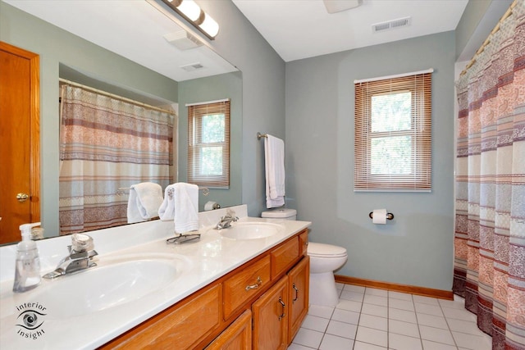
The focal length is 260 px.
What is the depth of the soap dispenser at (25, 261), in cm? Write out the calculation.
Endpoints: (31, 223), (26, 291)
Real span ≈ 19.1 cm
Span in pixels = √((31 - 26)² + (291 - 223)²) = 68 px
Distance from the camera = focal length × real span / span in pixels = 260 × 19.1 / 68 = 73.0 cm
